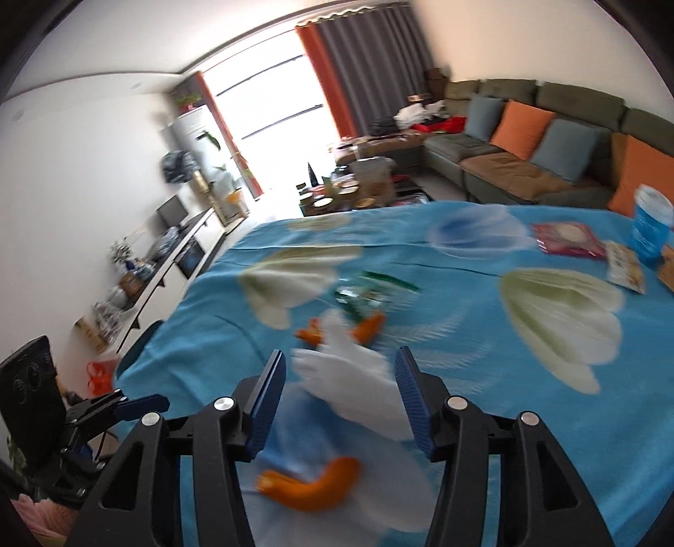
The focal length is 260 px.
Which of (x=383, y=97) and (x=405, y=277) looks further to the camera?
(x=383, y=97)

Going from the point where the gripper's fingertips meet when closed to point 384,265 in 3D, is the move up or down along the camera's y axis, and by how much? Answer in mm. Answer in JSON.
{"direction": "up", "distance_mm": 64}

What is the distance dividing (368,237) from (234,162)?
3644 mm

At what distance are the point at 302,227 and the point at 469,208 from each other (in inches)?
10.23

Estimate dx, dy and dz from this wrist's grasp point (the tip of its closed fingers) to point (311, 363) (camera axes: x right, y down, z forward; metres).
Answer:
(-0.019, 0.011, 0.036)

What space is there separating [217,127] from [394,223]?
377.9 cm

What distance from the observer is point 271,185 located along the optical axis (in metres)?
3.822

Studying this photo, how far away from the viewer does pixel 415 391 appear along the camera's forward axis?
0.088m

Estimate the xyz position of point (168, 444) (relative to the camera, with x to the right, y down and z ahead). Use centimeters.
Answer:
(-5.6, 5.1, 6.0)

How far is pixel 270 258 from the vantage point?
0.368m

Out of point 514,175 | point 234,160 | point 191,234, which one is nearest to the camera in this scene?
point 514,175

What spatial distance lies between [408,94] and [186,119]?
2.990 meters

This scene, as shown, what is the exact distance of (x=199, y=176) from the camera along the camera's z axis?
2.683 metres

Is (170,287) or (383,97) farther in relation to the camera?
(383,97)

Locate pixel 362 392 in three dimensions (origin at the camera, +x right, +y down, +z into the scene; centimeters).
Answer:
(1.4, 6.1, 14.6)

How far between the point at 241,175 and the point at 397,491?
12.825 ft

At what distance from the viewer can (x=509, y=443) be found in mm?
61

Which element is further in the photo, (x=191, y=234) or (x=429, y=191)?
(x=191, y=234)

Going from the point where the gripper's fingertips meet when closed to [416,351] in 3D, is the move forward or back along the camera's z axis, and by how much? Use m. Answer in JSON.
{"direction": "forward", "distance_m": 0.048}

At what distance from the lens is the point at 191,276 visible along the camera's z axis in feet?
6.881

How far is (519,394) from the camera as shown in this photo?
0.124 meters

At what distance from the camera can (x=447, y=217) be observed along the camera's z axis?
0.956 feet

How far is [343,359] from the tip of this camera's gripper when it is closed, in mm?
24

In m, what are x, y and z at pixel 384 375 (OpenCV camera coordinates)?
(0.027, 0.050, 0.147)

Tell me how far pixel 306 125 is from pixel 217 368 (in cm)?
409.1

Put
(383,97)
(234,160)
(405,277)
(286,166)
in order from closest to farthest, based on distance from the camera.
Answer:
1. (405,277)
2. (383,97)
3. (234,160)
4. (286,166)

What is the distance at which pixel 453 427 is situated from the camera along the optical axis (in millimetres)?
68
